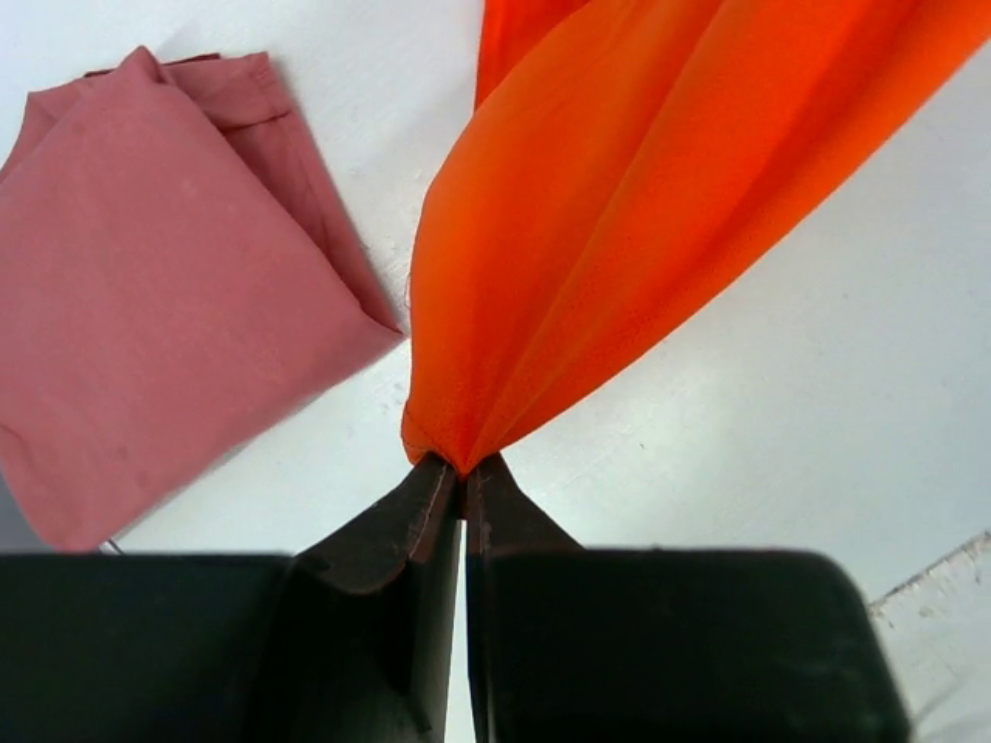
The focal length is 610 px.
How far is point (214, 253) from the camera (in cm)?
34.3
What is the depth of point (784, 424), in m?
0.406
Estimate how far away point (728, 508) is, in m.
0.419
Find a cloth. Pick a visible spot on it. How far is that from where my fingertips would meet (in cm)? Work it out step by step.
Where the fingertips would meet: at (466, 450), depth ≈ 14.9 cm
Cloth: at (191, 293), depth ≈ 34.9 cm
Forward = object depth - fingertip depth = 34.9 - 14.9 = 20.0 cm
Right of the fingertips ≈ -16.7 cm
Down from the fingertips ≈ -6.8 cm
Straight-line distance = sqrt(forward^2 + right^2 + down^2) = sqrt(20.0^2 + (-16.7)^2 + (-6.8)^2) = 26.9 cm
